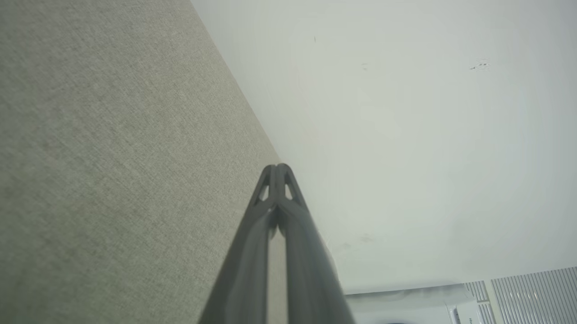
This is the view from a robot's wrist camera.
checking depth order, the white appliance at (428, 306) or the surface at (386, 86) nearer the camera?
Going with the surface at (386, 86).
